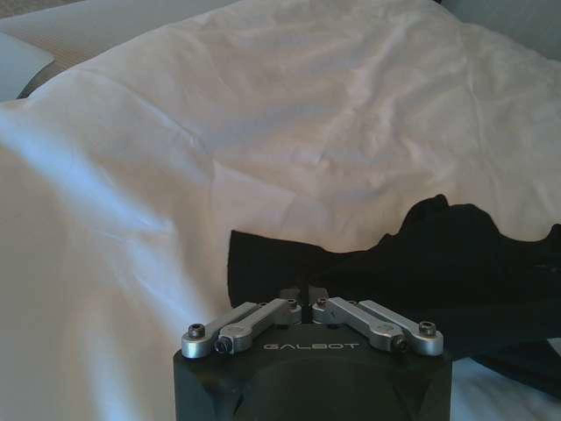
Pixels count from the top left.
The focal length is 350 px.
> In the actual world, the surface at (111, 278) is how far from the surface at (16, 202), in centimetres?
7.5 centimetres.
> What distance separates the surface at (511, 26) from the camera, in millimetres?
2802 millimetres.
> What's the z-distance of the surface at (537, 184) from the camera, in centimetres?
48.1 centimetres.
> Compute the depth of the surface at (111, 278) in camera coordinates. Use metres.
0.211 metres.
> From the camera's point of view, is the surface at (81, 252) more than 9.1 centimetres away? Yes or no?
Yes.
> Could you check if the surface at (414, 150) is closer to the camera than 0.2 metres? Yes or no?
No.
